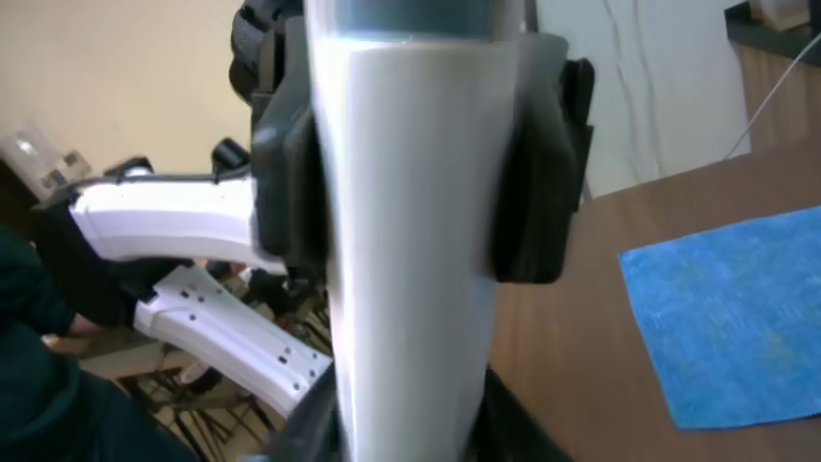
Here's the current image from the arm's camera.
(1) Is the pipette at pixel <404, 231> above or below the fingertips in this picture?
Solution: above
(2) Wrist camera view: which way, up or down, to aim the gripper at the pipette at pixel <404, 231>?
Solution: up
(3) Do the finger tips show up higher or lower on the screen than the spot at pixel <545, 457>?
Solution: higher
